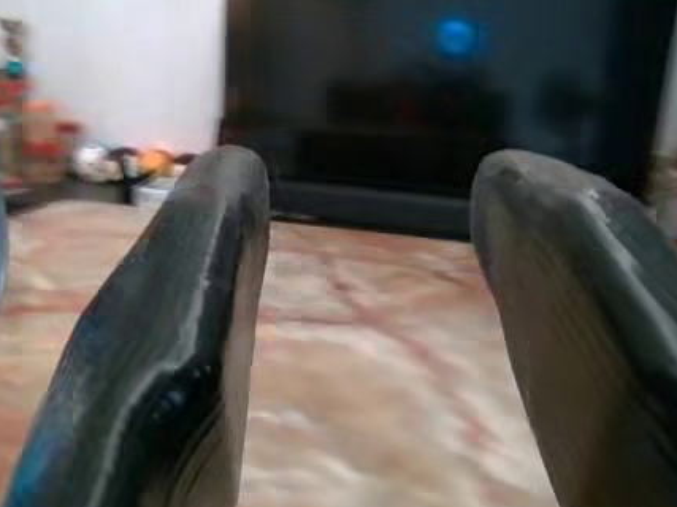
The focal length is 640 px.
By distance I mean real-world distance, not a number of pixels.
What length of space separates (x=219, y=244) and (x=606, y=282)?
1.54 inches

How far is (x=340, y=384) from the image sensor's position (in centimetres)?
48.8

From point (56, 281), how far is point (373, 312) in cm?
33.0

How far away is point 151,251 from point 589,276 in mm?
45

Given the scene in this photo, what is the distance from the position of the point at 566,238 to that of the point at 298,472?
1.117ft

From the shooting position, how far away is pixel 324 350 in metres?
0.537

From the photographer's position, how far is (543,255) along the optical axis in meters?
0.077

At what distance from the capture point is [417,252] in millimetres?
837

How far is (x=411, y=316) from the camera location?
24.66 inches

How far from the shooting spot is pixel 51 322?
552 mm

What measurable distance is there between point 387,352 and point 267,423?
0.147 m

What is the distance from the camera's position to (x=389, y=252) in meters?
0.828

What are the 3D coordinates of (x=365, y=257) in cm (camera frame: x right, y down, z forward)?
(3.1, 0.4, 80.6)

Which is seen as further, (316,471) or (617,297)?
(316,471)

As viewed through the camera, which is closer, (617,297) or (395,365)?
(617,297)

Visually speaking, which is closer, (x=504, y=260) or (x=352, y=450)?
(x=504, y=260)

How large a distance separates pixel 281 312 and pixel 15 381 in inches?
9.42

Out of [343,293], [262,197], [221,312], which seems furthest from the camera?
[343,293]

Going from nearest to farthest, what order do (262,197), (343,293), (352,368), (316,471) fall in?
(262,197), (316,471), (352,368), (343,293)

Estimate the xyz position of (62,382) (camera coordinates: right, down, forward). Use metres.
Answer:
(-0.025, 0.012, 0.057)

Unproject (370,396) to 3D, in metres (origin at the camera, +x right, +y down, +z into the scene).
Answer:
(0.021, 0.102, 0.474)

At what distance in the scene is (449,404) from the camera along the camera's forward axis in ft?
1.550

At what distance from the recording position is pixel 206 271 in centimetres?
6.3
